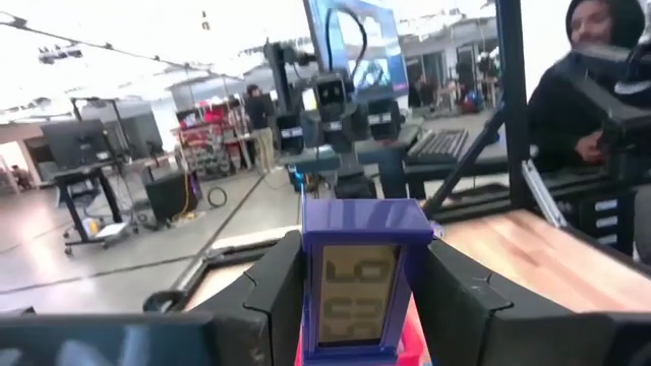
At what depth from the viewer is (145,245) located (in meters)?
3.474

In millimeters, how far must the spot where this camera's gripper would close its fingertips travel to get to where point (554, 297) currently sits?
469

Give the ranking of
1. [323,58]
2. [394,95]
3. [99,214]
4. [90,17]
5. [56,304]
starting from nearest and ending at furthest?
[323,58], [394,95], [56,304], [90,17], [99,214]

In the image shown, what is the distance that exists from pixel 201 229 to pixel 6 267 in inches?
86.84

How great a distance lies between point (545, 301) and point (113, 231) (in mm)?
4468

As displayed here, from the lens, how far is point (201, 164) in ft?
16.507

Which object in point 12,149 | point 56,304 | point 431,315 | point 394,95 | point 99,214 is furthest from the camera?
point 12,149

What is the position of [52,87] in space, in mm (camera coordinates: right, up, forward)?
(-3742, 1331, 4413)

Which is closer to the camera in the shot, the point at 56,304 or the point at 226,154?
the point at 56,304

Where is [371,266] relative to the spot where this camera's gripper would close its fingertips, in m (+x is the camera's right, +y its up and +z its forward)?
(0.002, -0.004, -0.014)

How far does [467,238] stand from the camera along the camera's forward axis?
0.655 m

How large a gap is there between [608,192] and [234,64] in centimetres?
465.0

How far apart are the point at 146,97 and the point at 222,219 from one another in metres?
2.356

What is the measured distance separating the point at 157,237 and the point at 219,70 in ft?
7.875

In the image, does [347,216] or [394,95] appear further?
[394,95]

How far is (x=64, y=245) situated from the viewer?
3.929 m

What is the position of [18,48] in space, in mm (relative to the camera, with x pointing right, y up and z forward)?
(-3975, 1769, 4194)

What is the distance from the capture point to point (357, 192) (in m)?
0.707

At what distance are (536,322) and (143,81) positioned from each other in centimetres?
554.5

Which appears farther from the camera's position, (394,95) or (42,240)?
(42,240)

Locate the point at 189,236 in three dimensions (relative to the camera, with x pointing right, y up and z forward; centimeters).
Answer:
(-146.9, -53.3, 347.6)

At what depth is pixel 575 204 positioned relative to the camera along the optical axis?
72.6 cm

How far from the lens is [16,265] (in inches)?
141.41

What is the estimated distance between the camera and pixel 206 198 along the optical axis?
181.20 inches

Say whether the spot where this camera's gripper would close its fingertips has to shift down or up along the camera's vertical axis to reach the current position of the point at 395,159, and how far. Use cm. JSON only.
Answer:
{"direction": "up", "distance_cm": 10.4}

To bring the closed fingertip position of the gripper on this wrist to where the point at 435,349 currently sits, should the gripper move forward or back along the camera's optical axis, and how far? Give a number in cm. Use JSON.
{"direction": "back", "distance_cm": 2.8}

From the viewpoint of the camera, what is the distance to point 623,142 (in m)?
0.690
